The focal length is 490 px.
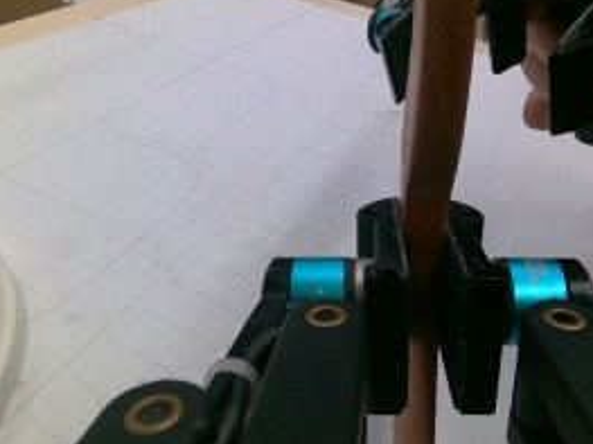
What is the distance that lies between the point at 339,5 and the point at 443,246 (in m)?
0.606

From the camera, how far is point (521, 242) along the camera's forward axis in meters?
0.280

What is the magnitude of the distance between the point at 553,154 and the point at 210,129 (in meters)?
0.260

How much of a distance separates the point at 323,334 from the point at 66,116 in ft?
1.098

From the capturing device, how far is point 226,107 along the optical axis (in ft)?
1.230

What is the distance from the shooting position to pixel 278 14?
531 mm

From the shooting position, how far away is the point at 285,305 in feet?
0.271

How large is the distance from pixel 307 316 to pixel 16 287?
0.673ft

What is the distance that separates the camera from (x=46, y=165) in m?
0.308

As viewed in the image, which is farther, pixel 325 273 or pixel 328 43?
pixel 328 43

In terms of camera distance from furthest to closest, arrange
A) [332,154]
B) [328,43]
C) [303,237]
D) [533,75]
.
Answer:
[328,43] > [332,154] > [303,237] > [533,75]

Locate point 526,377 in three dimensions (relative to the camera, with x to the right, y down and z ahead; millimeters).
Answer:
(34, 23, 69)

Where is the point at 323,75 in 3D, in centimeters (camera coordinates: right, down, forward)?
(2.5, -12.9, 42.8)

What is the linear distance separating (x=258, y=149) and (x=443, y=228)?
0.852 feet

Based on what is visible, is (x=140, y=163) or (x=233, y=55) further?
(x=233, y=55)

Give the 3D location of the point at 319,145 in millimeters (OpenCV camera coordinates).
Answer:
(17, -54, 345)

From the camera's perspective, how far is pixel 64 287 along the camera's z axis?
241 mm

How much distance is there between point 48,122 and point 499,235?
0.980 feet

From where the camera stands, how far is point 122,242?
26.4 cm

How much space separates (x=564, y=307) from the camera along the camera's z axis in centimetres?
6.9

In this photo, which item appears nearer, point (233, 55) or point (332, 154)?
point (332, 154)

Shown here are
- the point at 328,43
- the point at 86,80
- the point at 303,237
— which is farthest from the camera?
the point at 328,43

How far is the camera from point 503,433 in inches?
7.56
